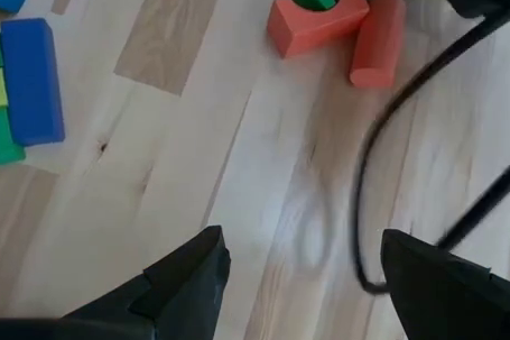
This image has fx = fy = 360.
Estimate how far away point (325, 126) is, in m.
0.26
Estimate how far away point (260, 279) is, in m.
0.23
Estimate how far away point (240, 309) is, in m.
0.23
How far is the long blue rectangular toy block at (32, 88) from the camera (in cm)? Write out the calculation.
Physical size ≈ 7.6 cm
Opposite edges: (24, 19), (39, 143)
Size in pixels = √((39 - 24)² + (143 - 19)²) = 125 px
Distance = focal length · physical size / size in pixels = 360 · 7.6 / 125 = 21.9 cm
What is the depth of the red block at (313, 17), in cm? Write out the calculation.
Physical size ≈ 6.9 cm
Opposite edges: (269, 32), (366, 0)
Size in pixels = √((366 - 269)² + (32 - 0)²) = 102 px
Distance = focal length · physical size / size in pixels = 360 · 6.9 / 102 = 24.4 cm
